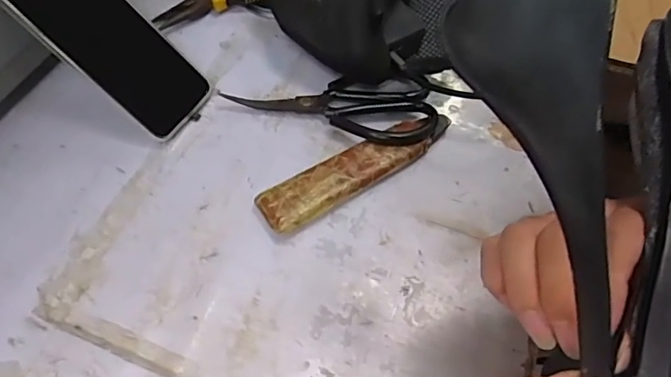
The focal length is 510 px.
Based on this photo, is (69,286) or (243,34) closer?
(69,286)

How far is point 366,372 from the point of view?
353 millimetres

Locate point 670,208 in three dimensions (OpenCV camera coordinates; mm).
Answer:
(153, 9, 233)

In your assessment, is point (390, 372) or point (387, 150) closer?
point (390, 372)

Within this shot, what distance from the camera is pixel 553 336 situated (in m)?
0.243

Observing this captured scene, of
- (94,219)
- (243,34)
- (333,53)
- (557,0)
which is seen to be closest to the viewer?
(557,0)

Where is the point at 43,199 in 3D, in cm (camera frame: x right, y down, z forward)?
(-22.7, 0.9, 39.6)

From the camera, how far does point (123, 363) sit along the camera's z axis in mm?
341

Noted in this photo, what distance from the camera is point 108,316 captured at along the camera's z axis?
1.167 ft

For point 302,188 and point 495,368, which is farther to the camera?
point 302,188

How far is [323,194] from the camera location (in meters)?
0.404

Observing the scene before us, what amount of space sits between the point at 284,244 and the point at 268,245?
0.012 m

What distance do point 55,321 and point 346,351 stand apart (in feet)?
0.665

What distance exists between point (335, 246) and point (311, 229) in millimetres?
24

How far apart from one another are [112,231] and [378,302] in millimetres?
210

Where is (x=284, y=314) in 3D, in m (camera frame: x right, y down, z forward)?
(-0.037, 0.091, 0.368)

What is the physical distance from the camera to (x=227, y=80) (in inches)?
18.61

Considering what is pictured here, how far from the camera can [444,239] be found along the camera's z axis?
41.2 centimetres

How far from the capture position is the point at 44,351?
0.340m

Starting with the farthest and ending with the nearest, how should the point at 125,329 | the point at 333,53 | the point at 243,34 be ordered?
the point at 243,34, the point at 333,53, the point at 125,329

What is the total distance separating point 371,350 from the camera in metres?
0.361

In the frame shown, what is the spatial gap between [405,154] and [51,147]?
0.965ft

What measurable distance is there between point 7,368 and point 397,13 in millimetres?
412
